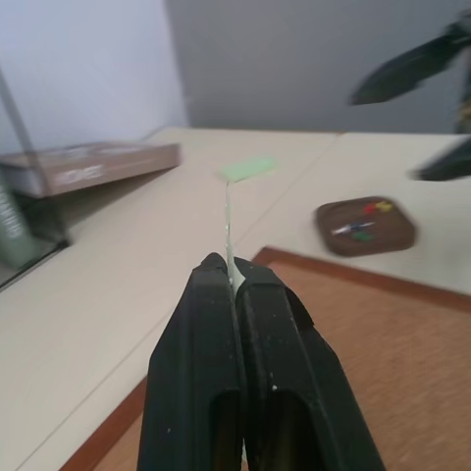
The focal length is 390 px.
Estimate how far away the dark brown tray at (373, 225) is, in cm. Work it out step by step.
Real span: about 9.4 cm
Edges: (318, 233), (411, 220)
Apparent span = sqrt((411 - 318)^2 + (233 - 220)^2) = 94 px
Depth = focal length * real span / apparent span = 390 * 9.4 / 94 = 39.0 cm
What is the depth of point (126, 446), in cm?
24.4
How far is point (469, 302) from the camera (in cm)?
29.3
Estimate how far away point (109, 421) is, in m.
0.260
